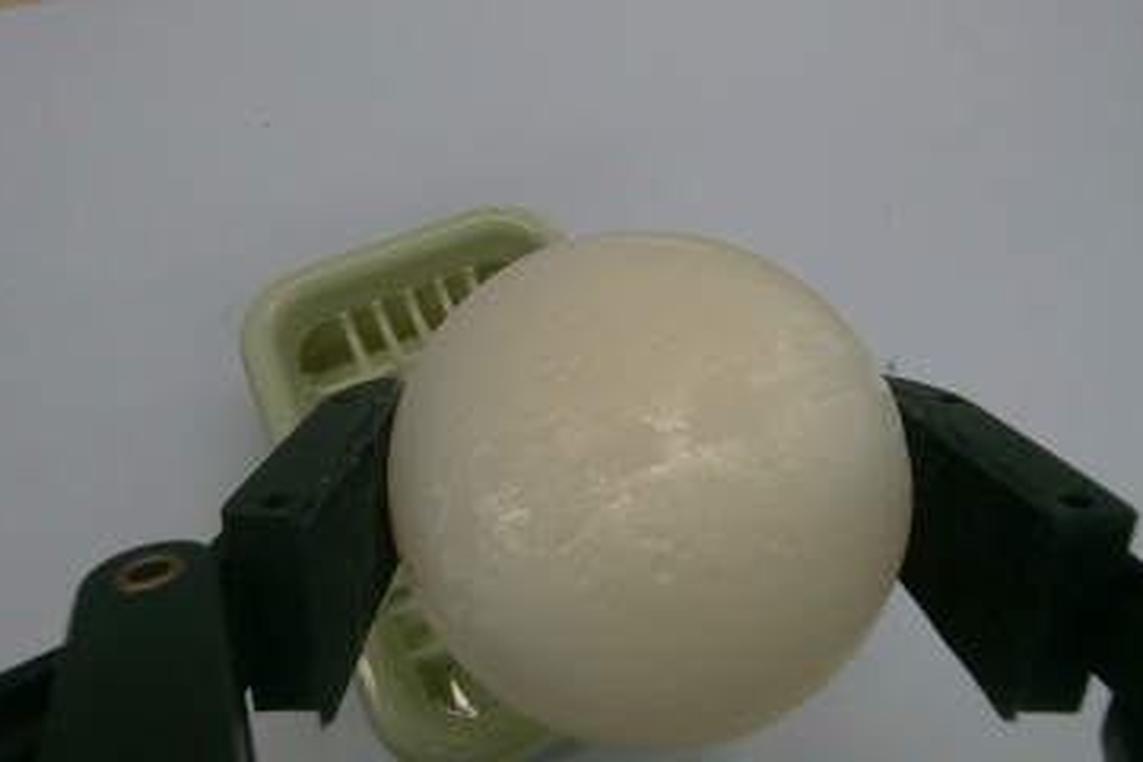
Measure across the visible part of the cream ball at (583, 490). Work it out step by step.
Real size ≈ 6.0 cm
Edges: (392, 490), (909, 490)
Size in the image = 909 - 392 = 517 px
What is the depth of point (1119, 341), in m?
0.21
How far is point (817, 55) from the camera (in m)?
0.27
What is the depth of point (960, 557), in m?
0.08
